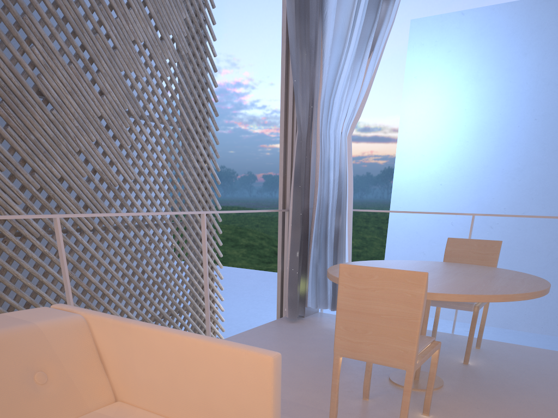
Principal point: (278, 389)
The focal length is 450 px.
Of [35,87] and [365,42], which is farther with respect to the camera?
[35,87]

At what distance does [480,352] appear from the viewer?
1.73 meters

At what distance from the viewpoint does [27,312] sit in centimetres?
77

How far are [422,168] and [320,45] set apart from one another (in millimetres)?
6352

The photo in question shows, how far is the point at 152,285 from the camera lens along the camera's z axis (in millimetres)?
3820

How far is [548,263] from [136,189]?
6.20 m

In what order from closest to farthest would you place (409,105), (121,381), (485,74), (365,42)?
(121,381)
(365,42)
(485,74)
(409,105)

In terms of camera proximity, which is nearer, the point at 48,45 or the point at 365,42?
the point at 365,42

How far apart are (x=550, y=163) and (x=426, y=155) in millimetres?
1784

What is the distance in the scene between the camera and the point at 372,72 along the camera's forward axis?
1707 mm

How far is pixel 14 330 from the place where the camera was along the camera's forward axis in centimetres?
67

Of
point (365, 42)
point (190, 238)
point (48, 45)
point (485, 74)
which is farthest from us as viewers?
point (485, 74)

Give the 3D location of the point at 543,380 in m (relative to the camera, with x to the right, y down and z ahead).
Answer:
(0.87, -0.03, 1.48)

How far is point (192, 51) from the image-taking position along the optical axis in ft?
12.3

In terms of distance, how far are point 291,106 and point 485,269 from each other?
1101mm

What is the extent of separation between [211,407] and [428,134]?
8.01 m

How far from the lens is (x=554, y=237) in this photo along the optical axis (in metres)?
6.65

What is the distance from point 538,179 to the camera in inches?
257

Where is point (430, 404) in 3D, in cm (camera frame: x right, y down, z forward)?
(40, 4, 120)

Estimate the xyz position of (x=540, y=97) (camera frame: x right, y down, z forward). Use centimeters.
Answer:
(363, -405, 622)

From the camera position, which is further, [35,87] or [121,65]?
[121,65]

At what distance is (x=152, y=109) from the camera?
11.4ft

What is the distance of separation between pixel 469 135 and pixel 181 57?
493cm
